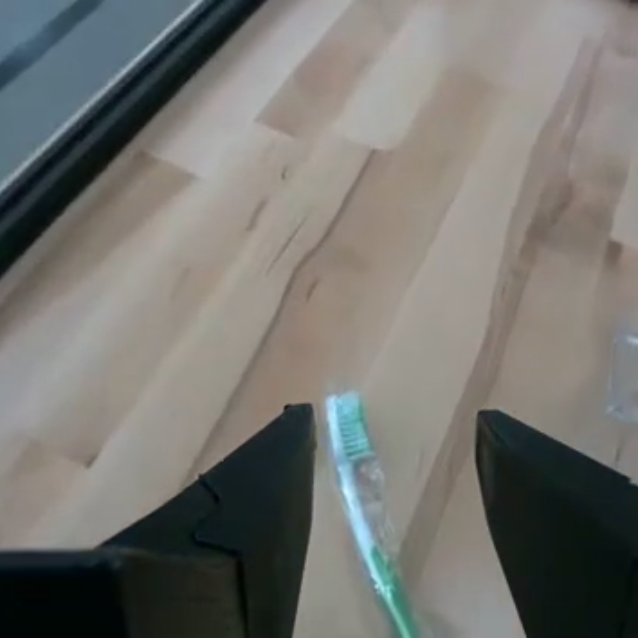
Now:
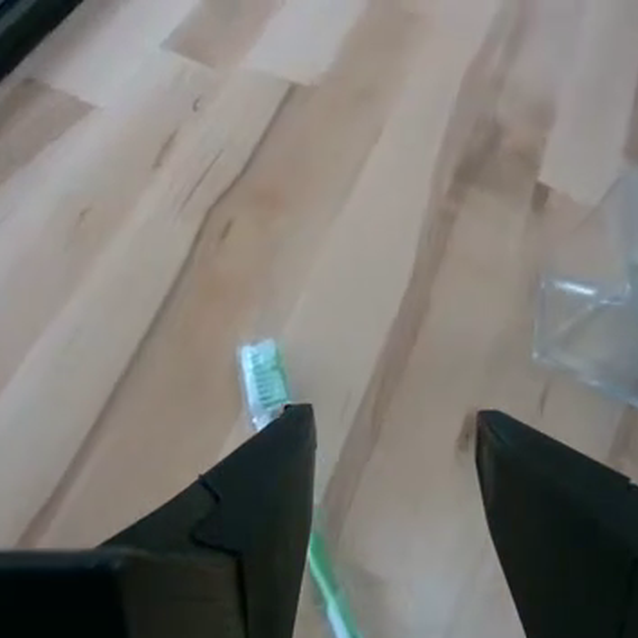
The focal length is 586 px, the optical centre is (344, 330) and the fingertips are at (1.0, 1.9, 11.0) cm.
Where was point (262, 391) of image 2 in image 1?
[346, 441]
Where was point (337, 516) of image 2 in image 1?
[415, 567]
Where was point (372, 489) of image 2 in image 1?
[448, 540]
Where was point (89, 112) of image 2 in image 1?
[191, 182]
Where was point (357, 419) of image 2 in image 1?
[434, 470]
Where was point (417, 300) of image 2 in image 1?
[492, 356]
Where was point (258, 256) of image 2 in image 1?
[341, 312]
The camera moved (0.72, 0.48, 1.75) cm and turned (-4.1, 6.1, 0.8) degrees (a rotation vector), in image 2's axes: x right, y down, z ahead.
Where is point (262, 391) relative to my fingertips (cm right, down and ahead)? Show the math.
Same point in image 1: (346, 441)
Lens distortion: small
Without the rotation = (346, 441) rotated by (4.1, -6.1, -0.8) degrees = (285, 399)
Parallax in x = 285 - 262 = 23 px
Pixels from centre = 285 - 344 = -59 px
Depth = (focal length * move right - pixels from centre * move ahead) / parallax = (586 * 0.72 - (-59) * 1.75) / 23 = (421.92 - (-103.25)) / 23 = 525.17 / 23 = 22.8 cm
Right of the camera = (x - centre x) * depth / focal length = (262 - 344) * 22.8 / 586 = -3.2 cm
Down from the camera = (y - centre y) * depth / focal length = (391 - 330) * 22.8 / 586 = 2.4 cm
From the fingertips = (right, down, depth) - fingertips = (-3.2, 2.4, 22.8) - (1.0, 1.9, 11.0) = (-4.2, 0.5, 11.8) cm
Between the fingers? no
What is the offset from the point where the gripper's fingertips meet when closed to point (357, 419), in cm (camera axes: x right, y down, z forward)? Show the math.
Same point in image 1: (434, 470)
Lens distortion: small
Without the rotation = (434, 470) rotated by (4.1, -6.1, -0.8) degrees = (372, 424)
Parallax in x = 372 - 357 = 15 px
Pixels from centre = 372 - 344 = 28 px
Depth = (focal length * move right - pixels from centre * move ahead) / parallax = (586 * 0.72 - 28 * 1.75) / 15 = (421.92 - 49) / 15 = 372.92 / 15 = 24.9 cm
Right of the camera = (x - centre x) * depth / focal length = (357 - 344) * 24.9 / 586 = 0.6 cm
Down from the camera = (y - centre y) * depth / focal length = (419 - 330) * 24.9 / 586 = 3.8 cm
From the fingertips = (right, down, depth) - fingertips = (0.6, 3.8, 24.9) - (1.0, 1.9, 11.0) = (-0.4, 1.9, 13.9) cm
Between the fingers? no
